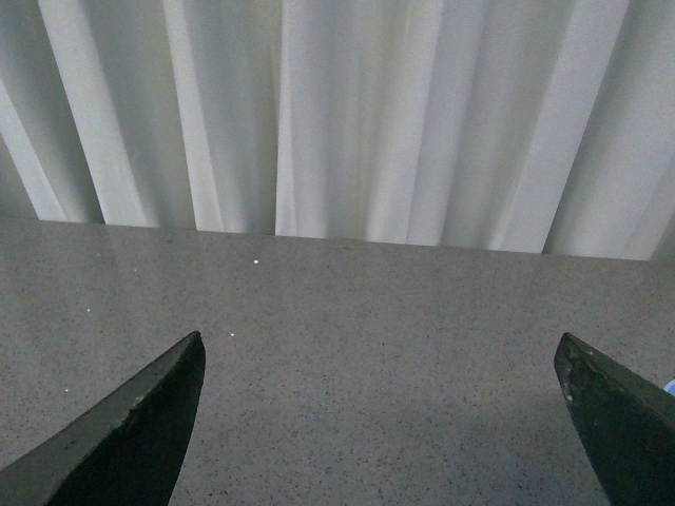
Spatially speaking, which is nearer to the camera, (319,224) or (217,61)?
(217,61)

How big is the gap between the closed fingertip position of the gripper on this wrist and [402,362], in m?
0.378

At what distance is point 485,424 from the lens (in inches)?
15.60

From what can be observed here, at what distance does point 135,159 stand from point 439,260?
489mm

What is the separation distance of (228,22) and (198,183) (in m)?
0.231

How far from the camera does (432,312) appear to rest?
540 mm

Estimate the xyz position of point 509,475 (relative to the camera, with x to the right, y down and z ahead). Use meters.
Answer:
(0.146, 0.184, 0.353)

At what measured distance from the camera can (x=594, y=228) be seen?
0.644 m

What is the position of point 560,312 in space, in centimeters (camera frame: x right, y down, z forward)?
(29.2, 7.0, 54.7)

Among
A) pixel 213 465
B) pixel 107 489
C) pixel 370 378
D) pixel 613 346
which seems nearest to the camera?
pixel 107 489

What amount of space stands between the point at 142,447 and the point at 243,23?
57.9cm

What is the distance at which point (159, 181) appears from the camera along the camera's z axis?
0.683 m

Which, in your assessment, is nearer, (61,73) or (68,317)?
(68,317)

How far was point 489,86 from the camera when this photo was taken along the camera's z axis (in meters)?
0.555

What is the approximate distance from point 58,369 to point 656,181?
2.574ft

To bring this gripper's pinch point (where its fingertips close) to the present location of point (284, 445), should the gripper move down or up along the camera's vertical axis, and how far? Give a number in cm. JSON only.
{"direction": "down", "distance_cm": 14.4}

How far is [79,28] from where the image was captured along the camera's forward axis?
51.5 cm

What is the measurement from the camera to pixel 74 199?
70.3cm

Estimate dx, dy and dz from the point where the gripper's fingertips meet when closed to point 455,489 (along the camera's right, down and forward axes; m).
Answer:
(0.088, 0.167, 0.240)

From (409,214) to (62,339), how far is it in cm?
48.5

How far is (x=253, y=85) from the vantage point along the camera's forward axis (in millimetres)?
585

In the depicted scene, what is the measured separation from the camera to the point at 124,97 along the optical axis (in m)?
0.584

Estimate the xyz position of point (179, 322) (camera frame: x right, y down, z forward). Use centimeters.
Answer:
(-18.9, 7.6, 50.5)

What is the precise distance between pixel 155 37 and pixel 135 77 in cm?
6.6

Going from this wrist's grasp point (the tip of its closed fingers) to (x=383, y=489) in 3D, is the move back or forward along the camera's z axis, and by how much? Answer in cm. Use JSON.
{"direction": "forward", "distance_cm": 23.9}

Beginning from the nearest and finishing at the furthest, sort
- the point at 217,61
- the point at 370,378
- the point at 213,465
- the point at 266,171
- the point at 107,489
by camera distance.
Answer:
the point at 107,489, the point at 213,465, the point at 370,378, the point at 217,61, the point at 266,171

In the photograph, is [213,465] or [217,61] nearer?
[213,465]
